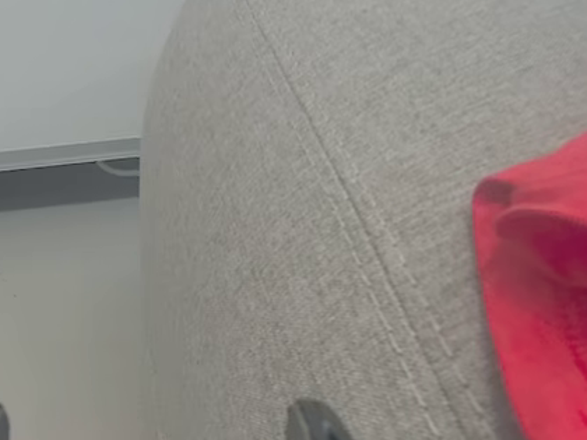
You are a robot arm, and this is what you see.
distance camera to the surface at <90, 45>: 60.9 centimeters.
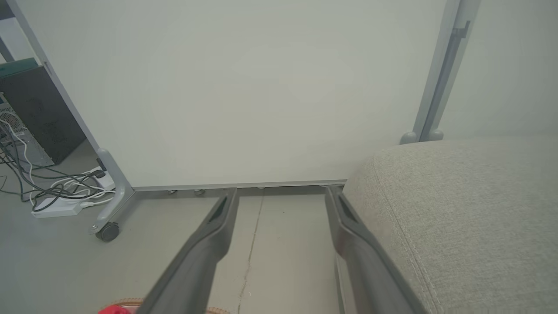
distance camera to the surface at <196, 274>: 6.6 centimeters.
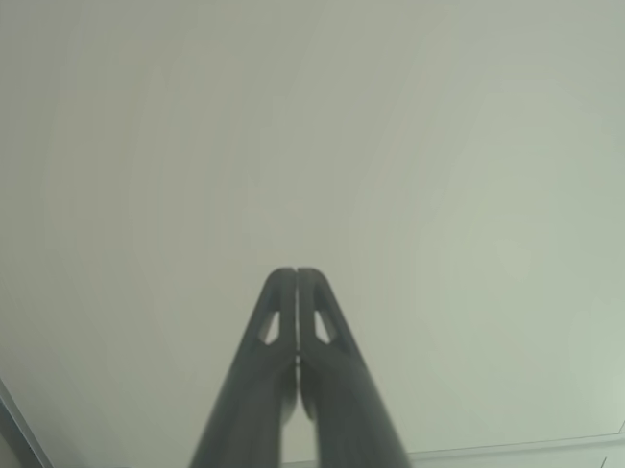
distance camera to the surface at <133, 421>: 84.9 centimeters.
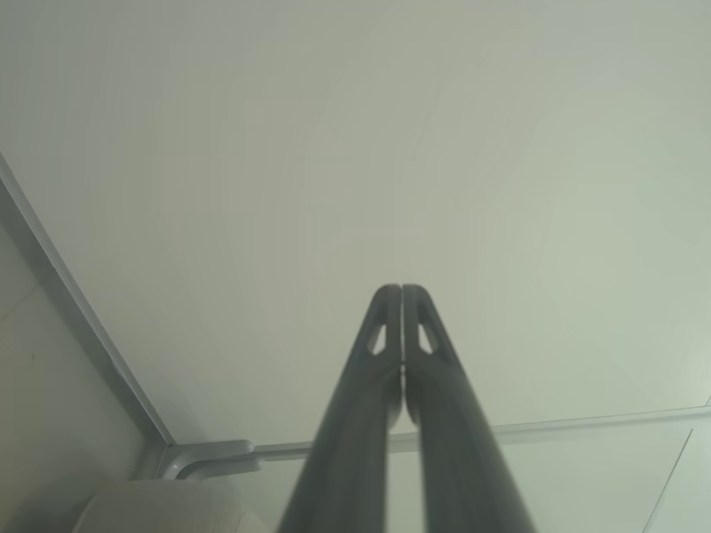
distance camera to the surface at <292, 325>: 75.7 centimeters.
